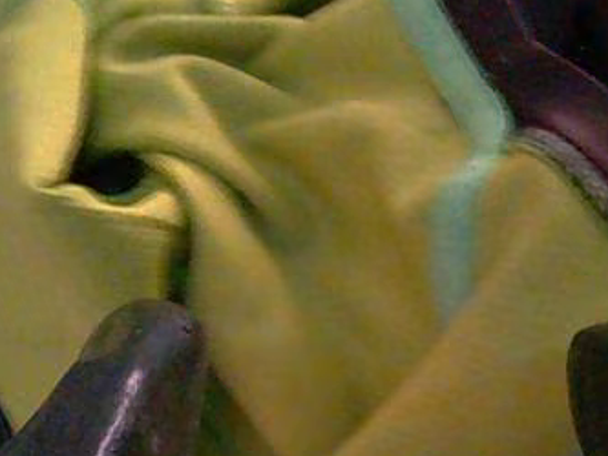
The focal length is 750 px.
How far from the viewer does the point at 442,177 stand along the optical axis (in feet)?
0.459

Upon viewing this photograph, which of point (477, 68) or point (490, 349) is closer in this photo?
point (490, 349)

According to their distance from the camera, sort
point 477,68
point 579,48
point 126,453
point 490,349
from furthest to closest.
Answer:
point 579,48 > point 477,68 > point 490,349 > point 126,453

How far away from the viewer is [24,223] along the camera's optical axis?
173mm

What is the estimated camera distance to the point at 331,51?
0.572ft

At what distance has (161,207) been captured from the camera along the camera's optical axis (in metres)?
0.165

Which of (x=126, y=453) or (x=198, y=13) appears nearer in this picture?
(x=126, y=453)

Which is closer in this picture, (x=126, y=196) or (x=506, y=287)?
(x=506, y=287)

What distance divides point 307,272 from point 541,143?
54 millimetres

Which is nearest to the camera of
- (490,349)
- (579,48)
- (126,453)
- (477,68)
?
(126,453)

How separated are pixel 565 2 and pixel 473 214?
0.090m

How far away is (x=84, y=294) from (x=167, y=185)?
1.22 inches

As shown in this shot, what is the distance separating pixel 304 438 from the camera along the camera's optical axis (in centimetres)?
13.9

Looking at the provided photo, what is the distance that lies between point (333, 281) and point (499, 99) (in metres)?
0.049

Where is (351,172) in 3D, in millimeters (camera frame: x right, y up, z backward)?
(10, 11, -154)

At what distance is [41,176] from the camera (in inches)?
6.71

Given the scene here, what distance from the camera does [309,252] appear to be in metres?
0.158

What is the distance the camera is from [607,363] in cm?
8.8

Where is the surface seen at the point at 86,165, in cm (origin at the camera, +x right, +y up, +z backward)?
(-5.3, 1.5, -18.4)

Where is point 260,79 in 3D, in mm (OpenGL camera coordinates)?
(-11, 36, -183)

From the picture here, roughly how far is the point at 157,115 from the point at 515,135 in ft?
0.278

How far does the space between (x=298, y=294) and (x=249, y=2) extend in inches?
3.41

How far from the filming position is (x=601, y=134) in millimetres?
131
